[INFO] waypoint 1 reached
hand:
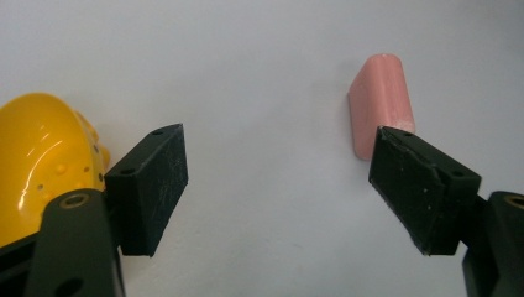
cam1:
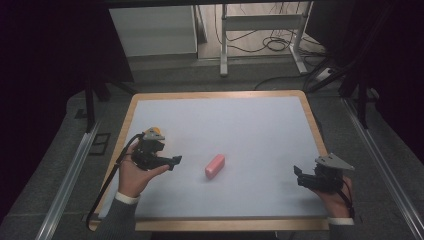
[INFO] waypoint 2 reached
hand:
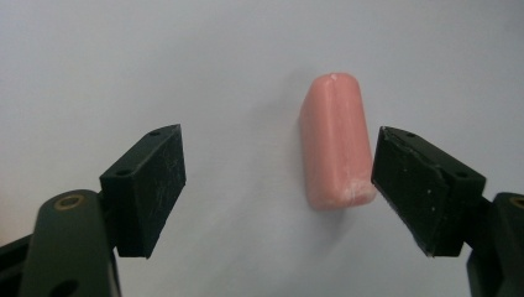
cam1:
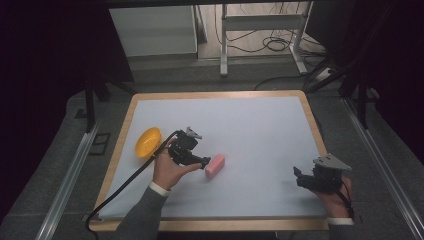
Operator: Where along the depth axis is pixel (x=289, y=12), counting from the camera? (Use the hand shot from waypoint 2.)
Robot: 22.8 cm
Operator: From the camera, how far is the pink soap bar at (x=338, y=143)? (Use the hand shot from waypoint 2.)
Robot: 14.5 cm
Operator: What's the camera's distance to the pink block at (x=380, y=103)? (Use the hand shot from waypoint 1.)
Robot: 20.2 cm
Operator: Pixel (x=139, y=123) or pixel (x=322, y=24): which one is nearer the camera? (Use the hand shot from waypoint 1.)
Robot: pixel (x=139, y=123)
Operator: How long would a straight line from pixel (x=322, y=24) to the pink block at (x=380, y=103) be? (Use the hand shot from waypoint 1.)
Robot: 14.0 cm
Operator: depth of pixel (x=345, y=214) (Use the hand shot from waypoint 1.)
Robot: 21.8 cm
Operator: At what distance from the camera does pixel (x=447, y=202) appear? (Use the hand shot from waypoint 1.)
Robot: 7.1 cm
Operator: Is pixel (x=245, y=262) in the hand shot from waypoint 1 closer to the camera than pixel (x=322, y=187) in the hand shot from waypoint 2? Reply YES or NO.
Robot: NO
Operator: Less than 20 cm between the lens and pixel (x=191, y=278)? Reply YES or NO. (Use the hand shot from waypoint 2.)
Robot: YES
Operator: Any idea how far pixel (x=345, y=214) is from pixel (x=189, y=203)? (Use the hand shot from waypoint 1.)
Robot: 12.6 cm
